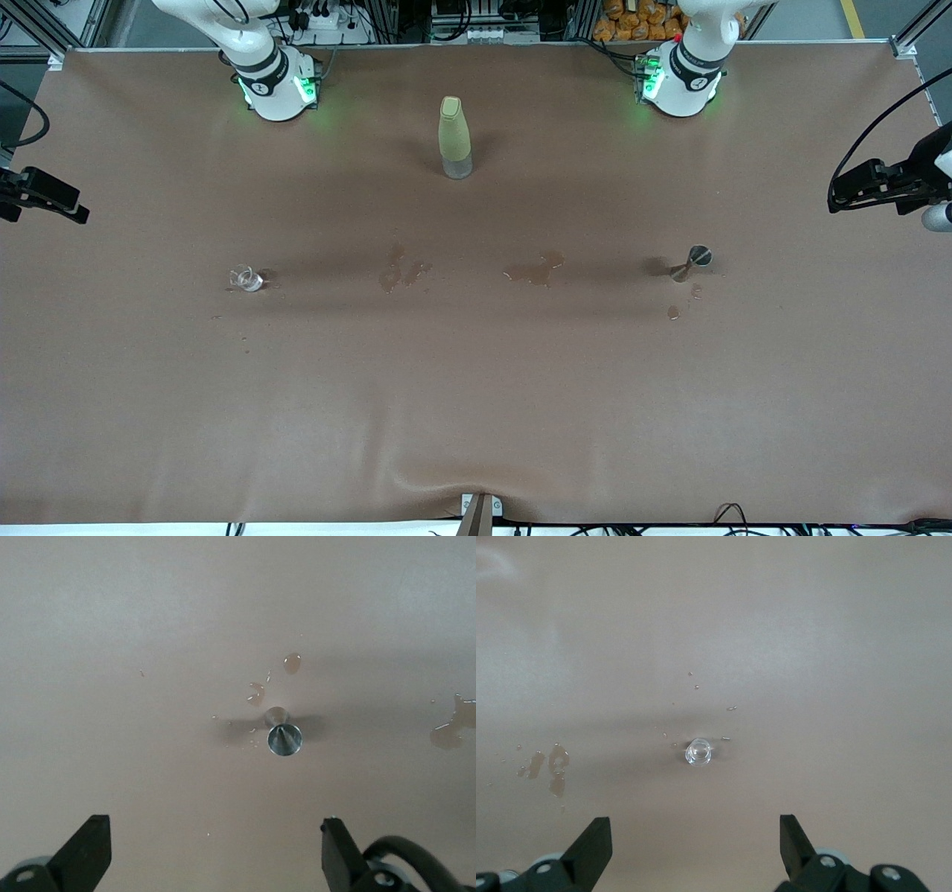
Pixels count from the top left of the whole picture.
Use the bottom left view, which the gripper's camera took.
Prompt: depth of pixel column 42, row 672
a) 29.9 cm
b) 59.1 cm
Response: b) 59.1 cm

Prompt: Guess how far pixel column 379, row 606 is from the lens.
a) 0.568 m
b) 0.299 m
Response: a) 0.568 m

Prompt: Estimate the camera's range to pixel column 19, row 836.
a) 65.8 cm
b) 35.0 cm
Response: a) 65.8 cm

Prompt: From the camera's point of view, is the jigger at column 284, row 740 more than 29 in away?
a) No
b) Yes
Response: a) No

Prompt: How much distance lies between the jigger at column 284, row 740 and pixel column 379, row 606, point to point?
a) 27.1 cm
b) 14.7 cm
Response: a) 27.1 cm

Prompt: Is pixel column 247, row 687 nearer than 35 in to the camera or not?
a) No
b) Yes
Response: b) Yes

